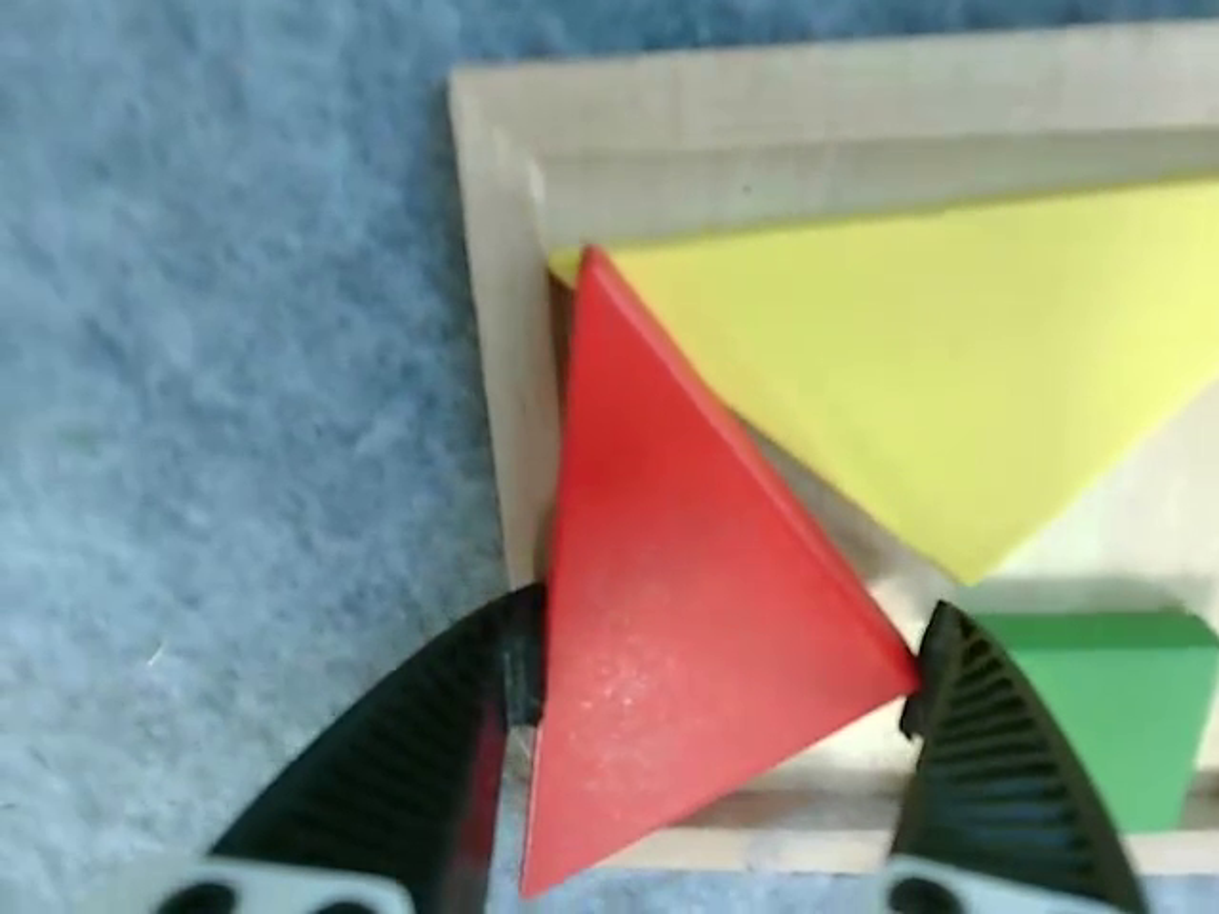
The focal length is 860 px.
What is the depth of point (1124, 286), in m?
0.097
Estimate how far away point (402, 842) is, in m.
0.079
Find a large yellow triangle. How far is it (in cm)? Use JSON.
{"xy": [915, 364], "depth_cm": 10.2}
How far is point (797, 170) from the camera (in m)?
0.101
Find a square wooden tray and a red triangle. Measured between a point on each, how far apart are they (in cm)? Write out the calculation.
Square wooden tray: pixel (499, 343), depth ≈ 10.4 cm
Red triangle: pixel (686, 610), depth ≈ 10.8 cm
Difference across the image ≈ 4.0 cm
Depth difference = 10.8 − 10.4 = 0.4 cm
Distance = √(difference across the image² + depth difference²) = √(4.0² + 0.4²) = 4.0 cm
